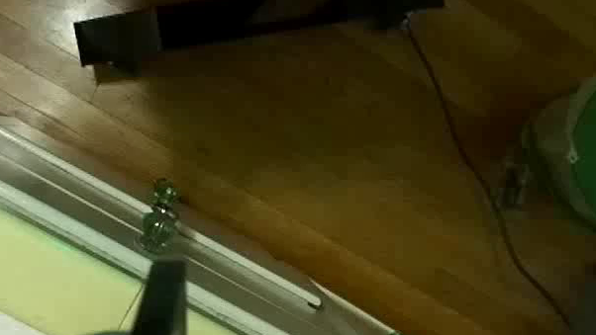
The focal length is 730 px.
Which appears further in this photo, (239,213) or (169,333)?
(239,213)

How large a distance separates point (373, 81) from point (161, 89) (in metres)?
0.423

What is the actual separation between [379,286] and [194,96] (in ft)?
1.774

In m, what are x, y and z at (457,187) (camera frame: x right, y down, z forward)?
(0.325, 0.043, 1.522)

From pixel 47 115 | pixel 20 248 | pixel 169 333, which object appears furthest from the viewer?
pixel 47 115

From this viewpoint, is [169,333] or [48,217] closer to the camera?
[169,333]

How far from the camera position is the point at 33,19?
137.4 cm

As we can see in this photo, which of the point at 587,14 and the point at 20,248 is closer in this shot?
the point at 20,248

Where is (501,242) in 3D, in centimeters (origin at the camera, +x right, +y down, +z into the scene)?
(42.0, 15.9, 154.5)

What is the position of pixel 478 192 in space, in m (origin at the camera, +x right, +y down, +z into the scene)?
(0.368, 0.053, 1.530)

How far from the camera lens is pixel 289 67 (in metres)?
1.459

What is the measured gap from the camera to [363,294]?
1.498 meters

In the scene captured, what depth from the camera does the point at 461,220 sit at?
152.6 cm

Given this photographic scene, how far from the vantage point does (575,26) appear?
1.547 metres

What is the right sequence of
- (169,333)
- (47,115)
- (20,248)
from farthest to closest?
1. (47,115)
2. (20,248)
3. (169,333)

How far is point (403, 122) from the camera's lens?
1498 millimetres

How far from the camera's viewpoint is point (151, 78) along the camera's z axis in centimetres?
141.4

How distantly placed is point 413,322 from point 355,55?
0.562 metres

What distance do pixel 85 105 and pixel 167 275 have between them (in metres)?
1.314

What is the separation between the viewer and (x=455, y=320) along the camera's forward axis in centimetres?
153.4

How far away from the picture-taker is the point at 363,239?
4.897ft

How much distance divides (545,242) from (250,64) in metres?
0.718

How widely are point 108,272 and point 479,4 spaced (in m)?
1.239
